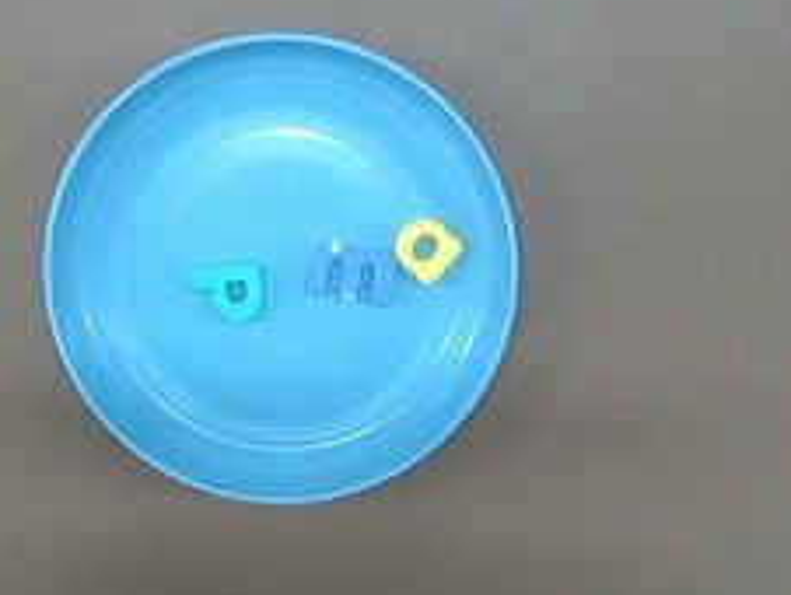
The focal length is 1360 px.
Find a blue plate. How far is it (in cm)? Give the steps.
Position in the image: (278, 425)
Edges: (43, 269), (519, 269)
Size in the image = 519 − 43 = 476 px
Actual size ≈ 19.8 cm
Depth = focal length × actual size / size in the image = 1360 × 19.8 / 476 = 56.6 cm
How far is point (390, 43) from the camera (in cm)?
57.4
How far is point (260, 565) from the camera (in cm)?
60.9
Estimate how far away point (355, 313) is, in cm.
58.3
